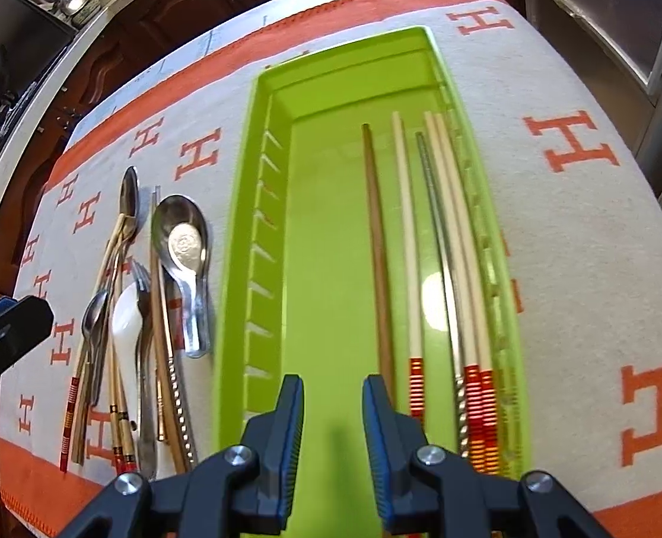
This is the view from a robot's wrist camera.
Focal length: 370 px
The z-distance from the camera to pixel (118,147) is 36.7 centimetres.
Relative to the camera, pixel (339,80) sits at a depth of 22.0 centimetres.
The camera depth at pixel (539,149) is 17.4 centimetres.
Measured from the camera, pixel (429,353) is 15.5 centimetres away.
Pixel (266,267) and pixel (429,353) are 9.2 centimetres apart.
The real-world distance between pixel (118,147) and pixel (207,28) is approximately 70.6 centimetres.
Seen from the camera, pixel (266,267) lies at a depth of 18.5 centimetres.
